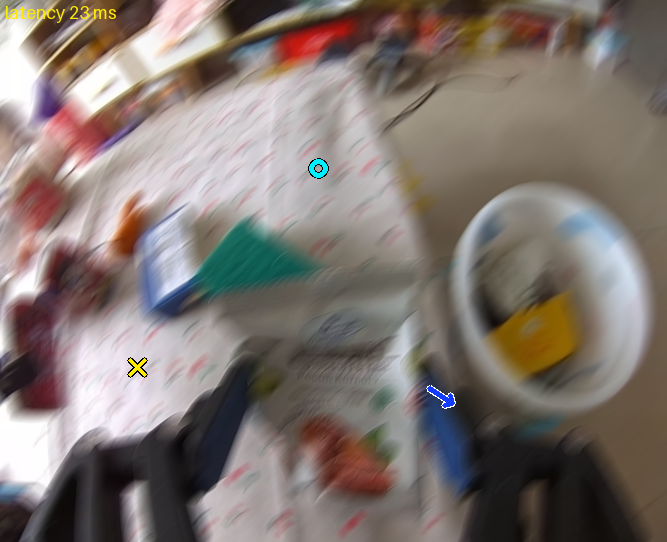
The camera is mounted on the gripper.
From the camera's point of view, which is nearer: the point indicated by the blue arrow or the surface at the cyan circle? point indicated by the blue arrow
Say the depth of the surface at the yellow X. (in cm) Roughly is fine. 21
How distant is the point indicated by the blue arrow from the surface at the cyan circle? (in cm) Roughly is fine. 21
